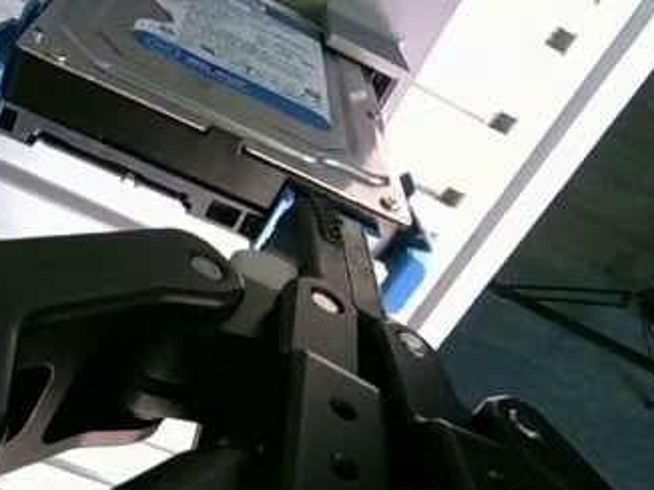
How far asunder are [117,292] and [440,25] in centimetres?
25.0

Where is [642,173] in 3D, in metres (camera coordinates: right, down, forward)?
(0.475, -0.106, 1.249)

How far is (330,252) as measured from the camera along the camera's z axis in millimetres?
154

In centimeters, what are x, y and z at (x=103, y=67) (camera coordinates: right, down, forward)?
(-5.0, -4.0, 17.8)

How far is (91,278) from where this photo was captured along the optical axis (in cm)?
10.1

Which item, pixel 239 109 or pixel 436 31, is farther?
pixel 436 31

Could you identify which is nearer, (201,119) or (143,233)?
(143,233)

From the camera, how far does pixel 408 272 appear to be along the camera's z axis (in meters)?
0.192

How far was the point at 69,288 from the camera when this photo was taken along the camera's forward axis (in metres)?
0.097

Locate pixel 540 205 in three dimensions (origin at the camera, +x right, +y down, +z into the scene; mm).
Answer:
(97, -17, 373)

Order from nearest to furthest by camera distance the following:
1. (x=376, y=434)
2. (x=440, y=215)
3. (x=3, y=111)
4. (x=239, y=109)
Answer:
(x=376, y=434)
(x=3, y=111)
(x=239, y=109)
(x=440, y=215)

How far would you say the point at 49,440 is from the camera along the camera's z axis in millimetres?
102

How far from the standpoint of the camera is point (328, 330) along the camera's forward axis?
118 mm

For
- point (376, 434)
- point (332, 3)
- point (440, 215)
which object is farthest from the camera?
point (440, 215)

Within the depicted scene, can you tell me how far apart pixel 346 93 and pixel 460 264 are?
15.6cm

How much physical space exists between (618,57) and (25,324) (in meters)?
0.307

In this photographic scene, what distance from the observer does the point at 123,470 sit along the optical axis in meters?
0.438

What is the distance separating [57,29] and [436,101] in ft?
0.635

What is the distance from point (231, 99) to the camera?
0.652 ft

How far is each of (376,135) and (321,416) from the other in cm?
14.9

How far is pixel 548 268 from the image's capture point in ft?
4.321

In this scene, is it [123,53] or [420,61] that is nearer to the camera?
[123,53]
